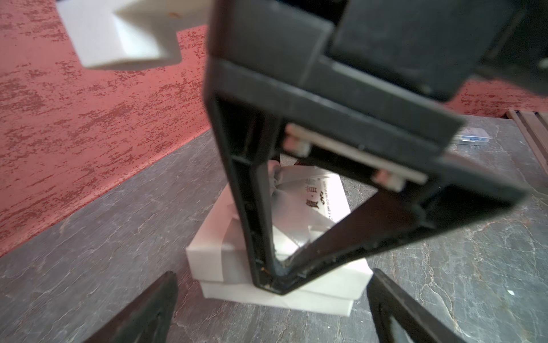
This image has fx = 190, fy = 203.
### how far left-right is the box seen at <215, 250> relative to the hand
Left: 0.023 meters

